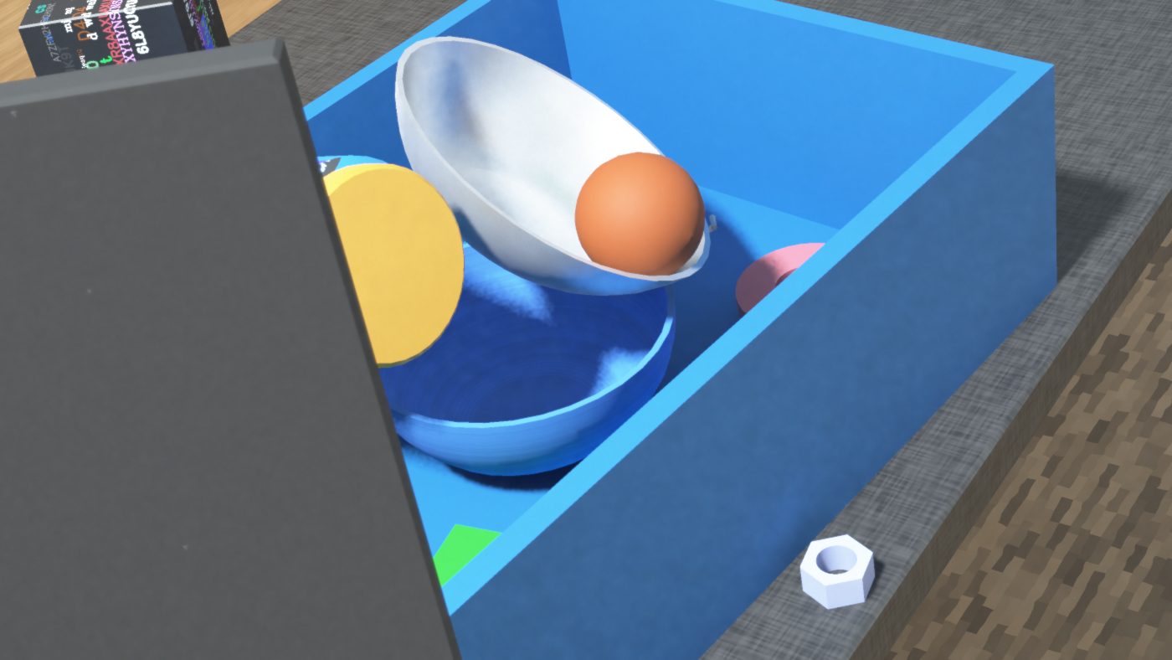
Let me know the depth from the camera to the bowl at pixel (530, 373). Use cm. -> 88.2
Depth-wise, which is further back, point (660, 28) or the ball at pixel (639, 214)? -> point (660, 28)
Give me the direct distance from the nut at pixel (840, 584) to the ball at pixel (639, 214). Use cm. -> 17.4
